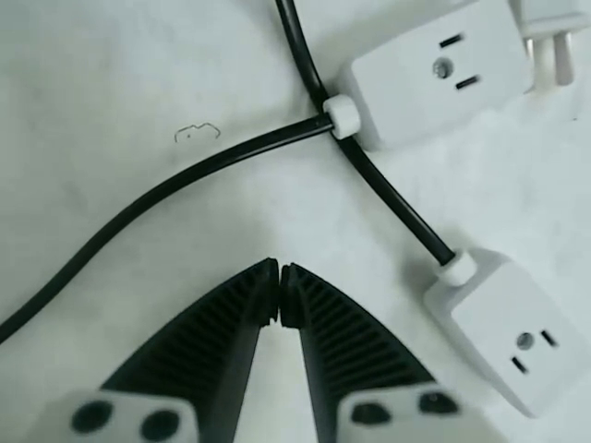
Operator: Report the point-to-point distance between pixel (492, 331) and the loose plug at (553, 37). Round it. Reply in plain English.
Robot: The distance is about 0.10 m.
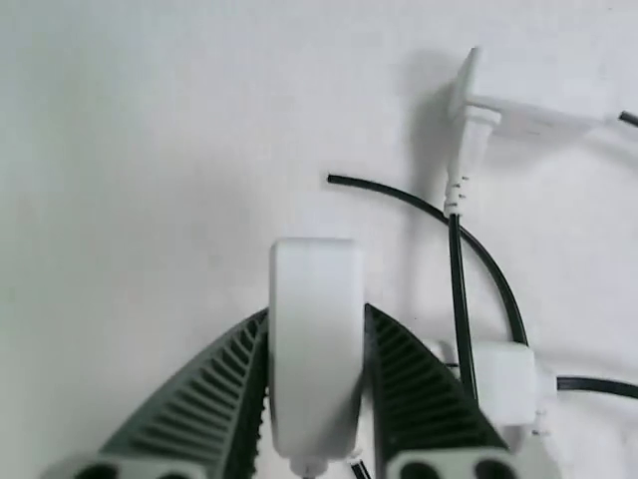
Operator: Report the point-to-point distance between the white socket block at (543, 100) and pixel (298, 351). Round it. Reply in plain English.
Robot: The distance is about 0.13 m.
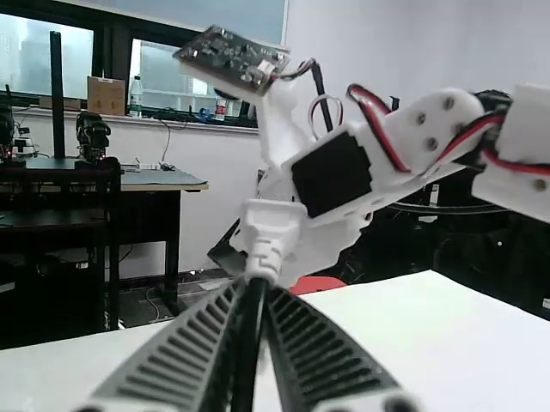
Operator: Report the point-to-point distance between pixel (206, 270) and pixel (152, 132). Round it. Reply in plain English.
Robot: The distance is about 0.83 m.
